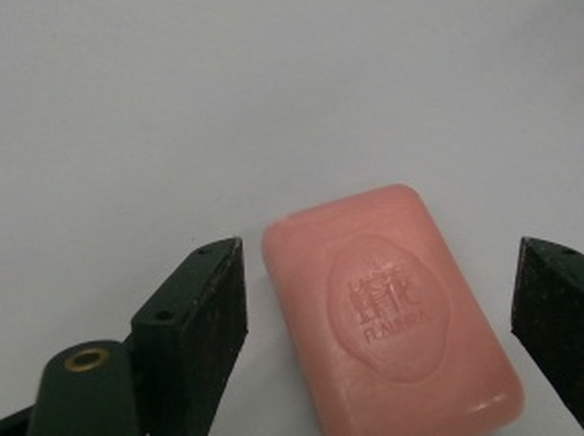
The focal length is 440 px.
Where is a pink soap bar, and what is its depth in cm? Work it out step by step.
Pixel: (413, 378)
Edges: (301, 363), (467, 289)
Span in the image = sqrt((467 - 301)**2 + (363 - 289)**2) = 182 px
Actual span ~ 5.1 cm
Distance = focal length * actual span / span in the image = 440 * 5.1 / 182 = 12.3 cm
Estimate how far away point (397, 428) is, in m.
0.108
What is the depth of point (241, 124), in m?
0.185
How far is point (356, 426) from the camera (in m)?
0.109
